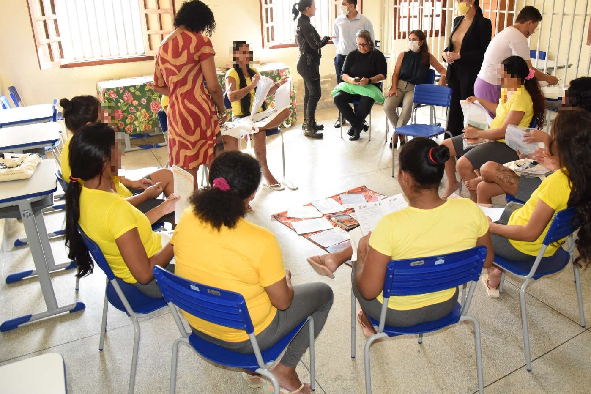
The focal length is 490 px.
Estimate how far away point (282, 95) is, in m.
4.10
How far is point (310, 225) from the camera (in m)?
3.65
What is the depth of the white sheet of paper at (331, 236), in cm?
346.3
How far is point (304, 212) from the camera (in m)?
3.86
